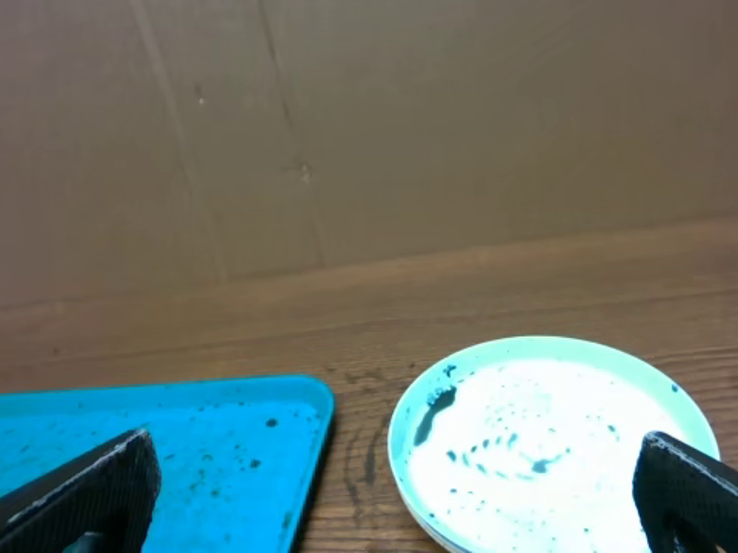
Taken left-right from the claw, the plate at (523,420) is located 3.3 in right.
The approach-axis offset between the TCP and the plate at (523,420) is 7.4 in.
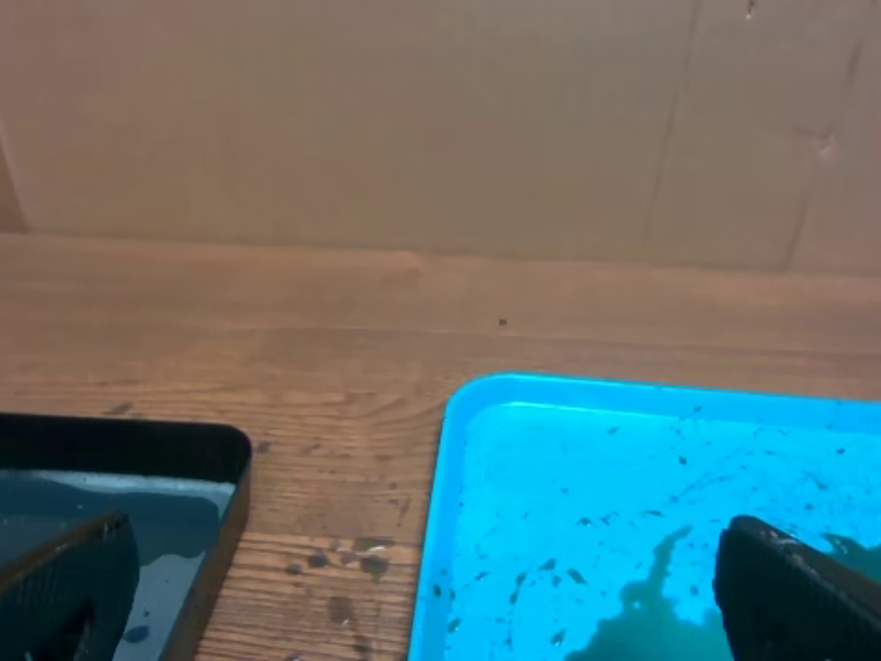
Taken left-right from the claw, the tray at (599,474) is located 3.8 in right.
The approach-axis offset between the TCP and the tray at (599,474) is 7.7 in.
